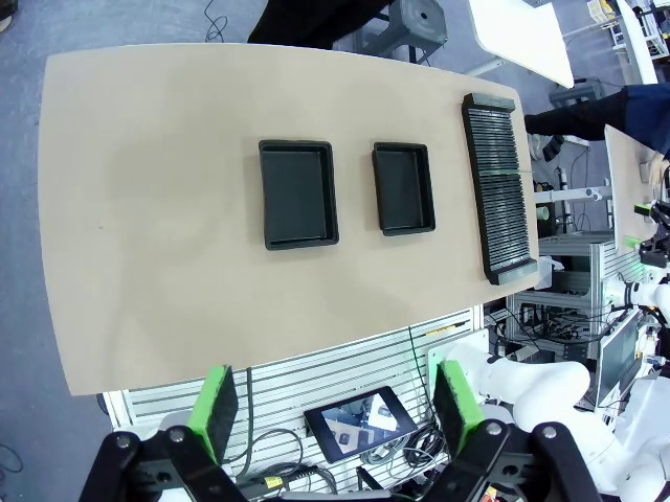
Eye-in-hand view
1. Quick one: the point at column 227, row 144 or the point at column 396, row 197, which is farther out from the camera?
A: the point at column 227, row 144
B: the point at column 396, row 197
B: the point at column 396, row 197
2. What's the camera depth reading for the point at column 84, row 231?
A: 51.5 centimetres
B: 92.0 centimetres
C: 164.3 centimetres
A: 51.5 centimetres
3. What depth does the camera see the point at column 73, row 398 at?
A: 118.7 centimetres
B: 216.0 centimetres
C: 393.1 centimetres
D: 715.2 centimetres
A: 118.7 centimetres
4. The point at column 84, row 231 is how far from the point at column 511, row 271?
A: 63.5 centimetres
B: 138.8 centimetres
C: 93.9 centimetres
D: 205.3 centimetres
C: 93.9 centimetres
